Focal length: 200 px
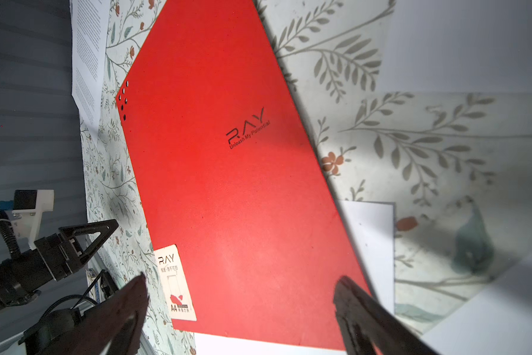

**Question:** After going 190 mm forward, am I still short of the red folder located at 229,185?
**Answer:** No

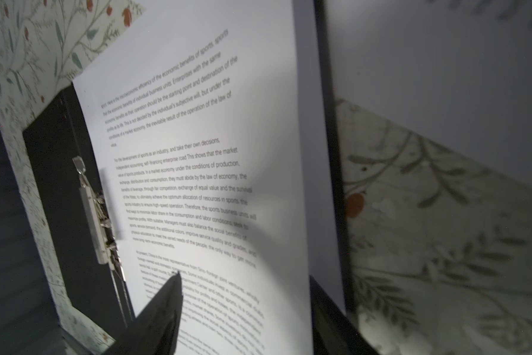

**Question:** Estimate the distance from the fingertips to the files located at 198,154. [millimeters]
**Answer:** 73

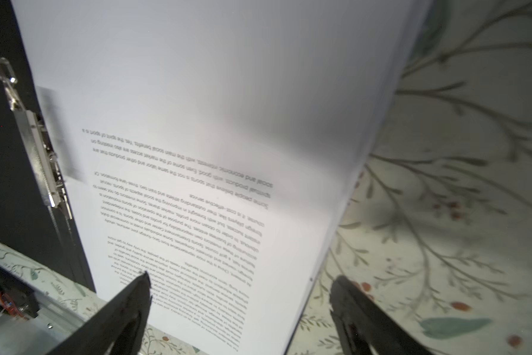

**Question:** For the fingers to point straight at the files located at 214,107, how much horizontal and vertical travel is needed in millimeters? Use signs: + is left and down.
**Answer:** +14, -68

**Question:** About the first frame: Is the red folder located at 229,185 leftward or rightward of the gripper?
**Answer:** left

